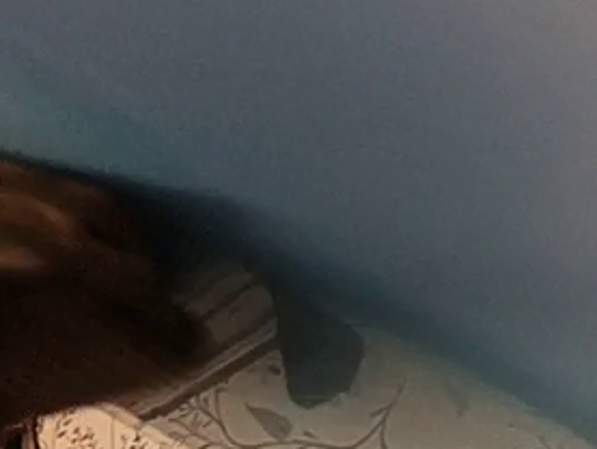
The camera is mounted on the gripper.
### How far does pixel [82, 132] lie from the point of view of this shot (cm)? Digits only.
4.5

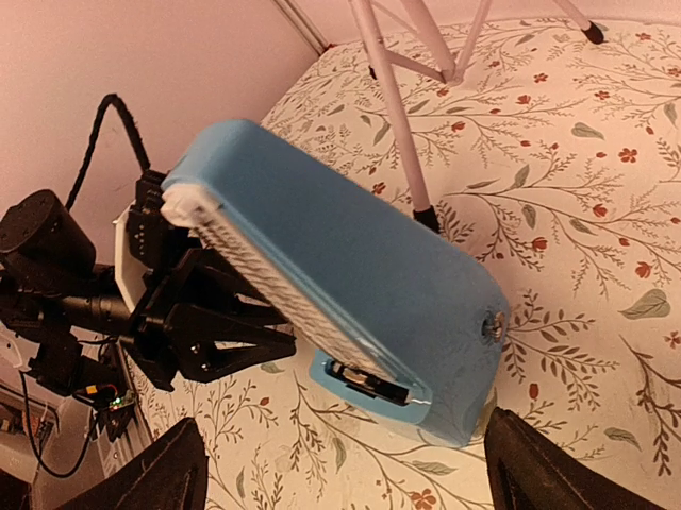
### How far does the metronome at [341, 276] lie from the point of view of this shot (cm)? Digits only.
11.8

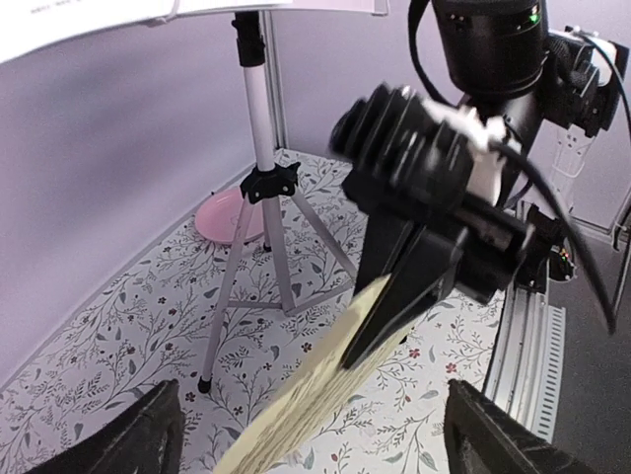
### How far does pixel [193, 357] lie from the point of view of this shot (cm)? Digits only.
49.5

